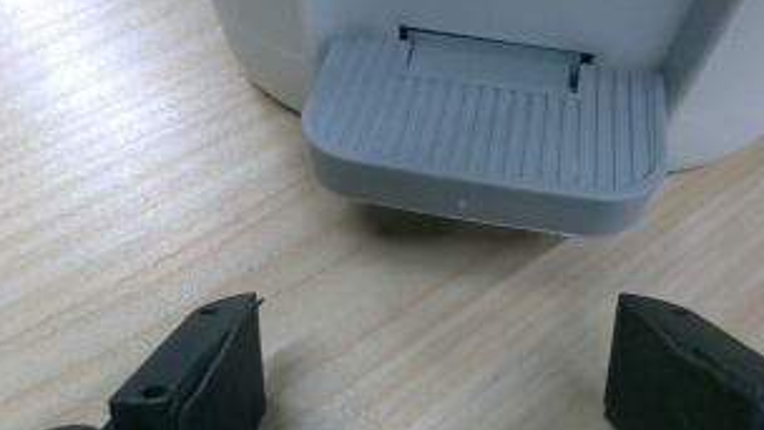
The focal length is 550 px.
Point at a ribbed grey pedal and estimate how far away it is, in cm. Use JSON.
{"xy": [468, 129], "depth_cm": 10.4}
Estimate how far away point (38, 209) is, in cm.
13.2
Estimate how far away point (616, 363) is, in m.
0.091
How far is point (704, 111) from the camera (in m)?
0.122
